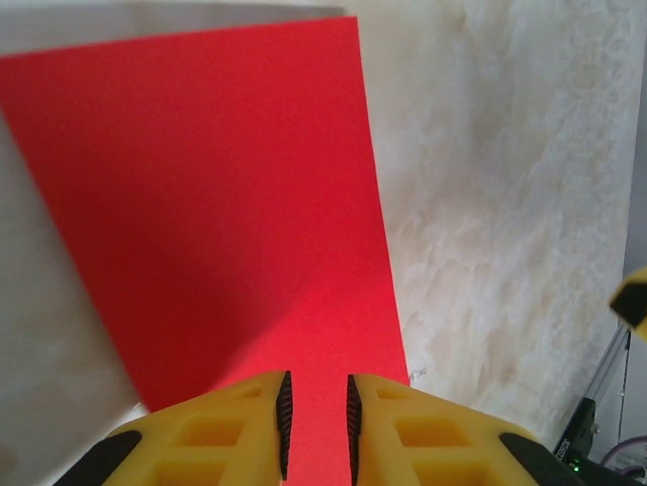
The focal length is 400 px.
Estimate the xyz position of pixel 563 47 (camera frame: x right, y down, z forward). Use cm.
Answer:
(15.7, -12.7, 25.0)

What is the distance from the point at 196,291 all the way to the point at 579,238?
345mm

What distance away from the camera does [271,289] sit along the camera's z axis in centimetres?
11.5

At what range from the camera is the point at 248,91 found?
102 millimetres

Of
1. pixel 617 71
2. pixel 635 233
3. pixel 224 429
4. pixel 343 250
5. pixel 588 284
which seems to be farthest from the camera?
pixel 635 233

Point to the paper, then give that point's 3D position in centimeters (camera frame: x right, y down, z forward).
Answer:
(222,203), at (-2.4, -1.1, 10.1)

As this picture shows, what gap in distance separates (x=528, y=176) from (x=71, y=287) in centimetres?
24.3

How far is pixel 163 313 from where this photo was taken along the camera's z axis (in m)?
0.094

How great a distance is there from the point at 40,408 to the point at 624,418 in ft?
2.641

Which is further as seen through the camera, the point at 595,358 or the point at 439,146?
the point at 595,358

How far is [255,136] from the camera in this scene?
0.344 feet

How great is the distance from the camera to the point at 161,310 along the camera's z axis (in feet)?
0.307

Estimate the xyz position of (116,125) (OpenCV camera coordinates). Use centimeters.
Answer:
(-4.1, -2.5, 8.2)

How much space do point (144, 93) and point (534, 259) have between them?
26.0 centimetres

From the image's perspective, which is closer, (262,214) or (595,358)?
(262,214)

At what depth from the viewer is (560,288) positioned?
0.316 metres

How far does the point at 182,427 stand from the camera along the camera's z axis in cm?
6.8

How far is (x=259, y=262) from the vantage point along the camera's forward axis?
0.111 m
